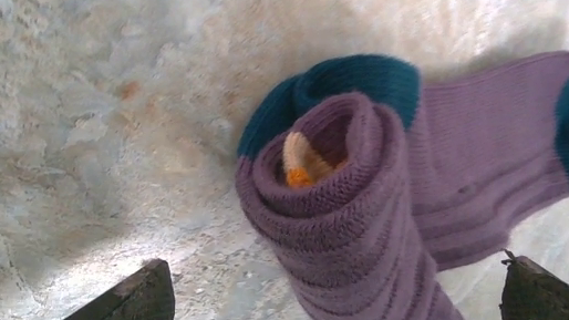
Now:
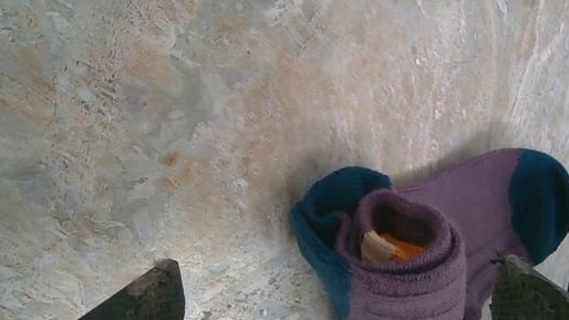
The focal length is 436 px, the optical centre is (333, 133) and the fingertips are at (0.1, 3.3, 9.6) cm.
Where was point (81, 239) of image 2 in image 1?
[4, 189]
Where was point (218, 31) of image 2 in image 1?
out of view
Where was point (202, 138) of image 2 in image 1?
[170, 65]
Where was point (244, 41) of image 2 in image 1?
out of view
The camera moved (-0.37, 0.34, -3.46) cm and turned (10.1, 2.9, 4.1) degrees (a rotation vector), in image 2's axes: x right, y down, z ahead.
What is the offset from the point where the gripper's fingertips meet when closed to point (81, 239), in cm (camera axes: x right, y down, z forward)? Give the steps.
Same point in image 1: (4, 189)
Lens distortion: small
Without the rotation = (4, 189) rotated by (-10.1, -2.9, -4.1) degrees = (-40, 301)
Shift in x = -40 - 81 = -121 px
Pixels from centre = -40 - 333 = -373 px
Depth = (focal length × move right - pixels from centre × move ahead) / shift = (436 × (-0.37) - (-373) × (-3.46)) / (-121) = (-161.32 - 1290.58) / (-121) = -1451.9 / (-121) = 12.0 cm
Right of the camera = (x - centre x) × depth / focal length = (81 - 333) × 12.0 / 436 = -6.9 cm
Down from the camera = (y - centre y) × depth / focal length = (239 - 133) × 12.0 / 436 = 2.9 cm
From the fingertips = (right, down, depth) - fingertips = (-6.9, 2.9, 12.0) - (0.1, 3.3, 9.6) = (-7.0, -0.4, 2.4) cm
Between the fingers? no
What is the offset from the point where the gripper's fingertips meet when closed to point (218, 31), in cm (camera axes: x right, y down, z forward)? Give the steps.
Same point in image 1: out of view, so can't triangulate
Estimated depth ≈ 14.3 cm
Right of the camera = (x - centre x) × depth / focal length = (218 - 333) × 14.3 / 436 = -3.8 cm
Down from the camera = (y - centre y) × depth / focal length = (31 - 133) × 14.3 / 436 = -3.3 cm
From the fingertips = (right, down, depth) - fingertips = (-3.8, -3.3, 14.3) - (0.1, 3.3, 9.6) = (-3.9, -6.6, 4.7) cm
Between the fingers? no
